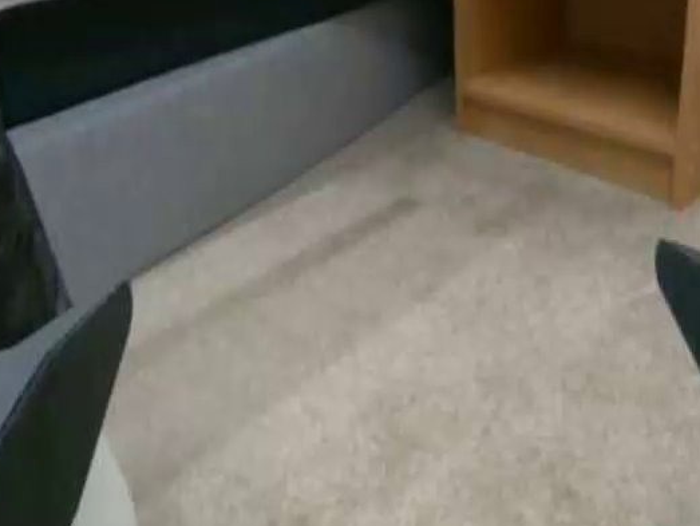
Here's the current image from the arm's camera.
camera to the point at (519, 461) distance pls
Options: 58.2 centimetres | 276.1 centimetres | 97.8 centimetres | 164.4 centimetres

58.2 centimetres

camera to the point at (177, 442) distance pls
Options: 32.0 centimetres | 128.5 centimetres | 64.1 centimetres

64.1 centimetres

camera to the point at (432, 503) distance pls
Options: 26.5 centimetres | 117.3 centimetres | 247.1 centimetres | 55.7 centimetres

55.7 centimetres

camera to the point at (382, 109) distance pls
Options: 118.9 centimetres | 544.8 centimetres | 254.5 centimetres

118.9 centimetres

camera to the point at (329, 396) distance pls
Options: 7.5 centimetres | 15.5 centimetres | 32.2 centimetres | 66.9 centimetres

66.9 centimetres

